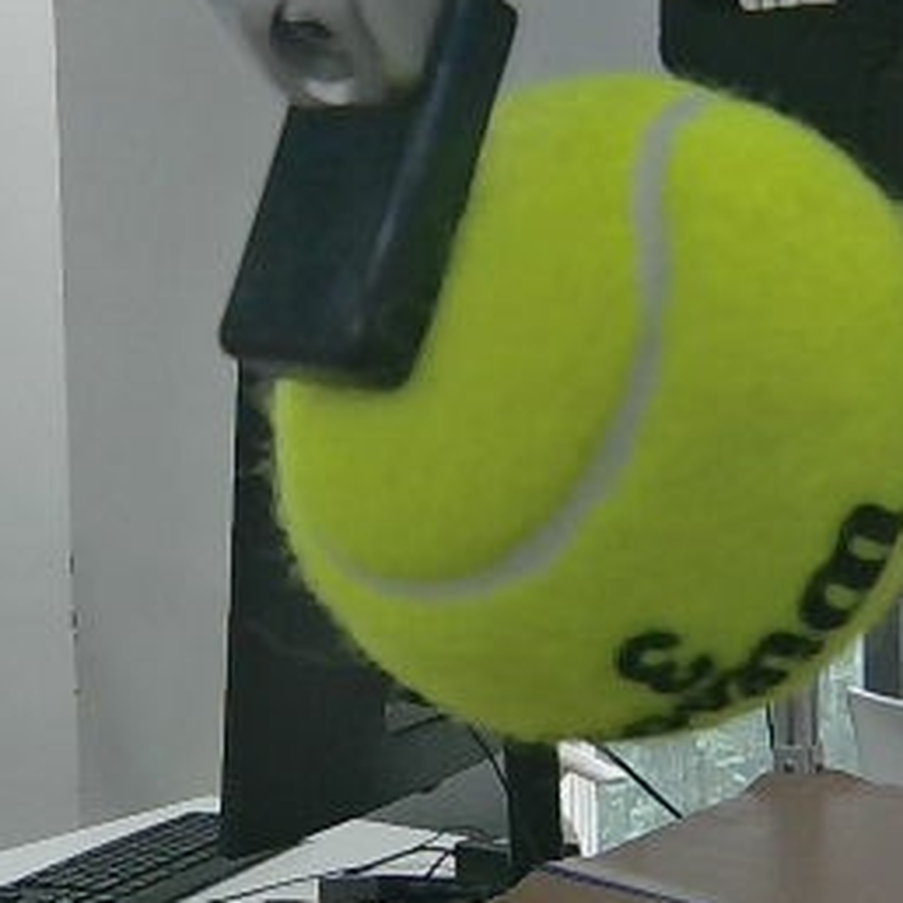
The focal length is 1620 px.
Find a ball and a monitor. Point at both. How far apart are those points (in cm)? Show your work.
Ball: at (642, 488), depth ~ 14.5 cm
Monitor: at (330, 740), depth ~ 111.2 cm
Difference in the image plane ~ 16.0 cm
Depth difference = 111.2 - 14.5 = 96.7 cm
Total distance = sqrt(difference in the image plane**2 + depth difference**2) = sqrt(16.0**2 + 96.7**2) = 98.0 cm
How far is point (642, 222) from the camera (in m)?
0.14
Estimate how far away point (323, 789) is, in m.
1.11
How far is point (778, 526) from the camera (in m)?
0.15
